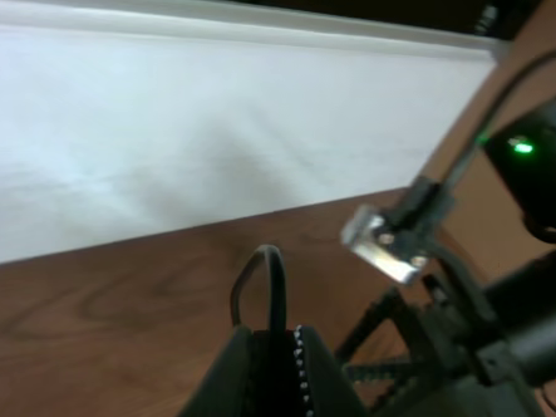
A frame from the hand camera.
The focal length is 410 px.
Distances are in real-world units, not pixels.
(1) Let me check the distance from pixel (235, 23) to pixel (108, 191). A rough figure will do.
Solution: 29 cm
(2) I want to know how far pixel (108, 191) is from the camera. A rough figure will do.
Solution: 57 cm
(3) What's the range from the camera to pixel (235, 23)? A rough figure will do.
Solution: 48 cm
